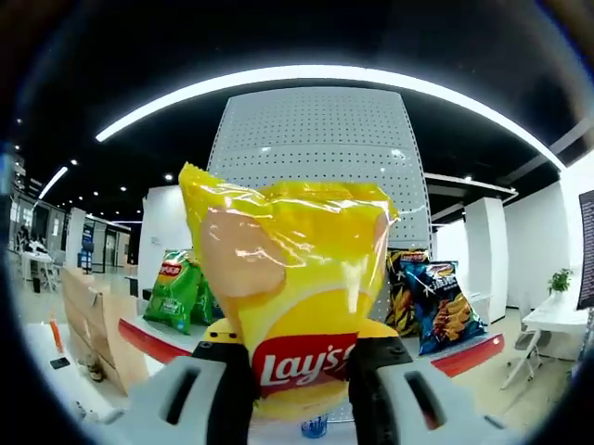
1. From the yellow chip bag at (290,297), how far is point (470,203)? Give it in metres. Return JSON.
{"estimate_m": 4.894}
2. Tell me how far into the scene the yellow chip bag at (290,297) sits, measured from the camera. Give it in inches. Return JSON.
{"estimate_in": 2.3}
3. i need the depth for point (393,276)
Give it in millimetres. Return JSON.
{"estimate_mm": 373}
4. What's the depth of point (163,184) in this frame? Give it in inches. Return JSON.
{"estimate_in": 109.4}
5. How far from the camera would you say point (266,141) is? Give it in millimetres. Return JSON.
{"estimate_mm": 589}
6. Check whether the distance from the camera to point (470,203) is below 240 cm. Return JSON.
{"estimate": false}
